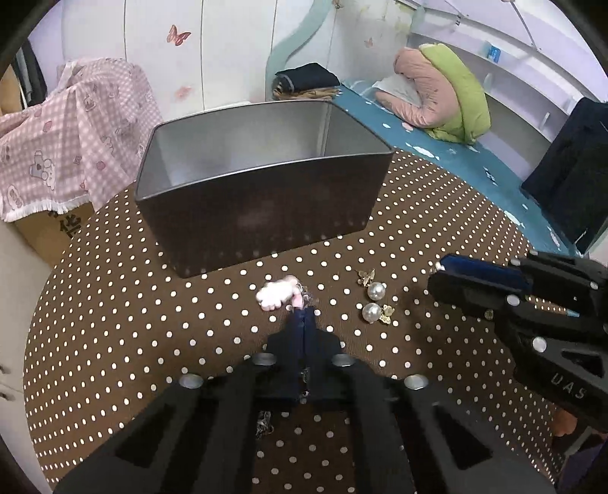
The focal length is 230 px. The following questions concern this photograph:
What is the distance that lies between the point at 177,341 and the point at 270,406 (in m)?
0.079

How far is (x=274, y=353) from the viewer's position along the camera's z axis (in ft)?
0.283

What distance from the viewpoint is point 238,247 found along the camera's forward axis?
0.445ft

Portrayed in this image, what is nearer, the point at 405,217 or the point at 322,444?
the point at 322,444

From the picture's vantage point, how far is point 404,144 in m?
0.902

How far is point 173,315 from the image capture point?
122 millimetres

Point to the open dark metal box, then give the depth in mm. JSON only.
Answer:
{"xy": [258, 201], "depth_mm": 114}

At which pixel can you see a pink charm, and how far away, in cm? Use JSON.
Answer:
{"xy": [295, 301], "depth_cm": 13.1}

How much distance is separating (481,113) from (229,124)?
4.809 ft

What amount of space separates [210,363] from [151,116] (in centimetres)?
111.4

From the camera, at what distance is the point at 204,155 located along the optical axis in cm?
16.6

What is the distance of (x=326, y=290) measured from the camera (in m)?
0.143

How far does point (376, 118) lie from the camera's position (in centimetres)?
104.3

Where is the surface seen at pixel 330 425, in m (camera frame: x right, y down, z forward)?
(0.013, 0.087, 0.097)

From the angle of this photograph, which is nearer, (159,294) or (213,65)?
(159,294)

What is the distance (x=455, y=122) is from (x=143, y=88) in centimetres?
156.1

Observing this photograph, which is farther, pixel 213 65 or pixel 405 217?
pixel 213 65

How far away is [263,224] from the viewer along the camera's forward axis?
0.422 ft

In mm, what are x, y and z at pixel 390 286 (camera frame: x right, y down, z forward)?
(56, 21, 148)
